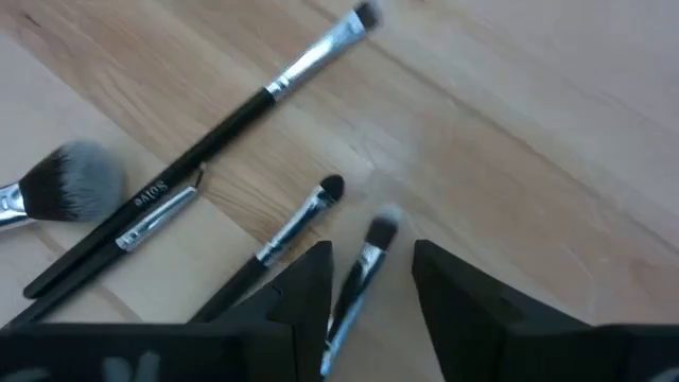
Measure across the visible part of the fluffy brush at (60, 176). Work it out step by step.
Real span ≈ 2.3 cm
Endpoints: (59, 146), (63, 221)
Apparent span = √((63 - 59)² + (221 - 146)²) = 75 px
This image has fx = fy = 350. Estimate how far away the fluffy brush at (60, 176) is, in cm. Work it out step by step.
Distance from the camera = focal length × real span / apparent span = 350 × 2.3 / 75 = 10.7 cm
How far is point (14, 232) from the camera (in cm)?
10.6
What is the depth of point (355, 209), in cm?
10.1
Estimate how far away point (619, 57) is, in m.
0.103
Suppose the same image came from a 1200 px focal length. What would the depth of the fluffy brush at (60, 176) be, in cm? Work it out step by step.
Distance from the camera = focal length × real span / apparent span = 1200 × 2.3 / 75 = 36.8 cm
